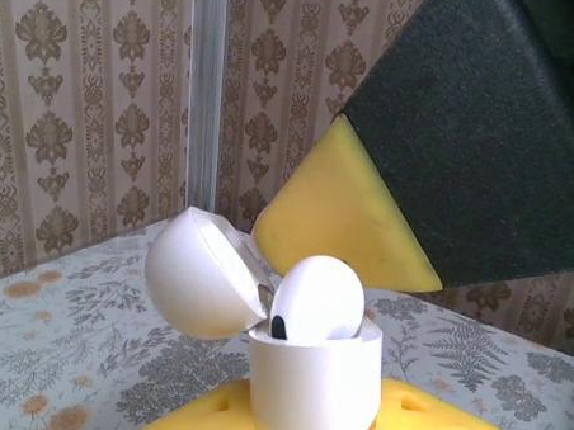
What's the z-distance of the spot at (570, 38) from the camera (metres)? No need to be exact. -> Approx. 0.08 m
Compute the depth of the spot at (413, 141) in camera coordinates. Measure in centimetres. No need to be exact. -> Approx. 8 cm
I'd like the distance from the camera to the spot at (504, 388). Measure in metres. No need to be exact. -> Approx. 0.54 m
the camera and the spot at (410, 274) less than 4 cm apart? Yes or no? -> No
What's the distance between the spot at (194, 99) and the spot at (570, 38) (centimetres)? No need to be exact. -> Approx. 85 cm
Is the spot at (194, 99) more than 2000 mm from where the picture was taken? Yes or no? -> No
